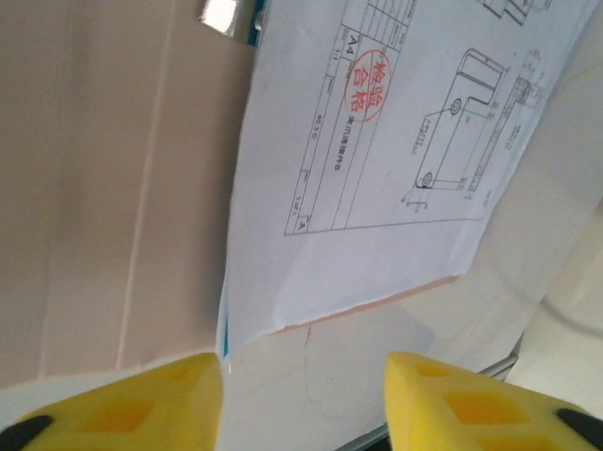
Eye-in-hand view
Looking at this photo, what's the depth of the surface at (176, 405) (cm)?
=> It's roughly 6.7 cm from the lens.
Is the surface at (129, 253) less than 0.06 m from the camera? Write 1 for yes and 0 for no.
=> 0
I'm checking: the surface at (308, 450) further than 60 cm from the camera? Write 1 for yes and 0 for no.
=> 0
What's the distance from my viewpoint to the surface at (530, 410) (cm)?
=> About 6.4 cm.
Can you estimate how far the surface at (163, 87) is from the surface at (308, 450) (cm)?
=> Approximately 24.5 cm.
